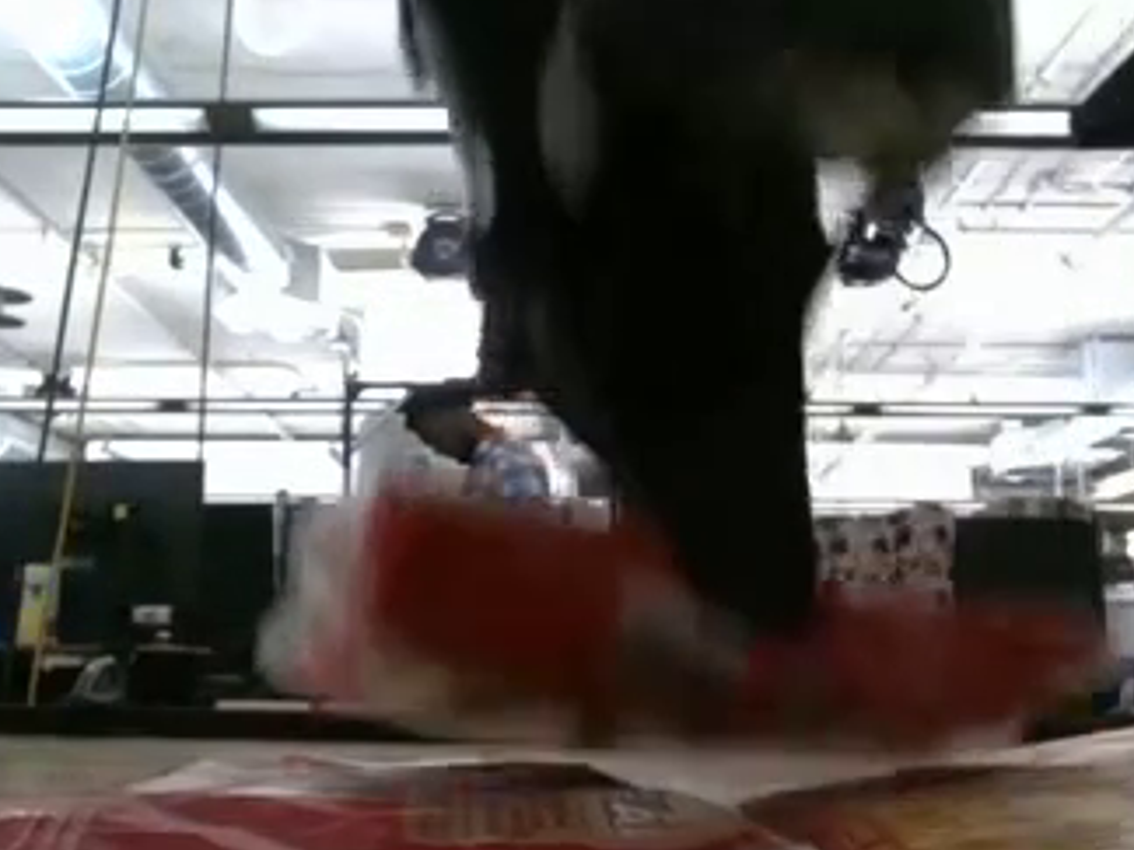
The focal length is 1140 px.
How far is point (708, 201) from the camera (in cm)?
19.2
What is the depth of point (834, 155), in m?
0.26
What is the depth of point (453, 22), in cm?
21.0
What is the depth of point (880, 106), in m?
0.23
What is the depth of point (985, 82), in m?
0.22
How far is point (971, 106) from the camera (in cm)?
23.4
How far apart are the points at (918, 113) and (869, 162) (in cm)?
2.1
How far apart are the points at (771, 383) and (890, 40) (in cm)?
6.1
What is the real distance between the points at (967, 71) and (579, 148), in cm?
11.0
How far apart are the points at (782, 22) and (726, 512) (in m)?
0.10
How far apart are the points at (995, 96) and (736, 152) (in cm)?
7.0
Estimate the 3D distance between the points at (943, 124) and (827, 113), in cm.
2.6
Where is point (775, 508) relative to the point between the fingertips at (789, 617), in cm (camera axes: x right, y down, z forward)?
-0.5, -2.1, -1.1
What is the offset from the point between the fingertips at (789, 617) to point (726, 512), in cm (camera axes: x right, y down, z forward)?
-1.4, -2.0, -1.3
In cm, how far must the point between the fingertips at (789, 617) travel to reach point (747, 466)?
3.3
